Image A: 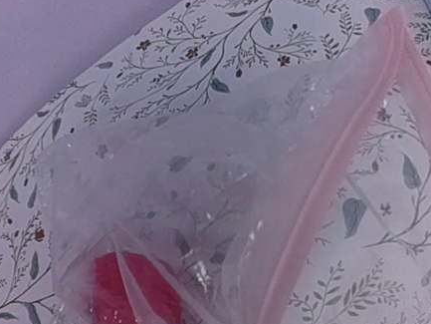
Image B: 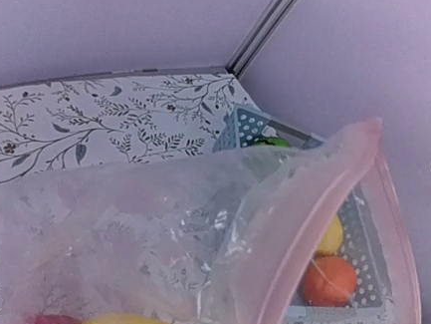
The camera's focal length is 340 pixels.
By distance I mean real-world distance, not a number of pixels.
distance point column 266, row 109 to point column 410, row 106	304 millimetres.
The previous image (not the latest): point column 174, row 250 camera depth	277 millimetres.
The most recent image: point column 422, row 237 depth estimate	519 millimetres.
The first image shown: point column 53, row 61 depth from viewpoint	403 millimetres.
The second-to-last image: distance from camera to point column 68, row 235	314 millimetres.
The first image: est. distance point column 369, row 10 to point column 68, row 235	397 millimetres.
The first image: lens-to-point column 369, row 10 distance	325 millimetres.
